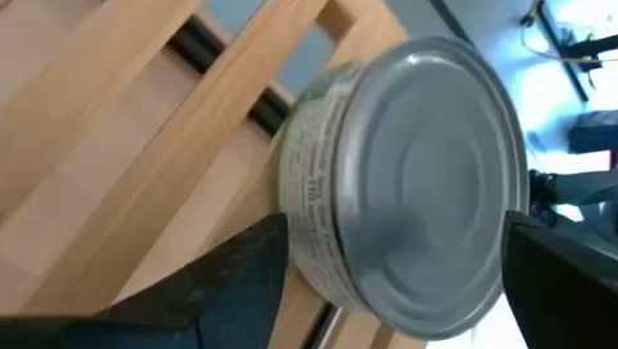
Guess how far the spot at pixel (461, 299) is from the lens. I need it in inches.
The camera is 5.1 inches from the spot at pixel (461, 299).
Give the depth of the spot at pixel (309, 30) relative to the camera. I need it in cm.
13.9 centimetres or so.
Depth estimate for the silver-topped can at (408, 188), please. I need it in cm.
It's roughly 12.1 centimetres from the lens.
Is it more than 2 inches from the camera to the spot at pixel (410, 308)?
Yes.
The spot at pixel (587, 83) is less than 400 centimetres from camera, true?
Yes.
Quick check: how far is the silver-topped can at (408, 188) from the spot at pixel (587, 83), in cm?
Straight line: 286.4 centimetres.
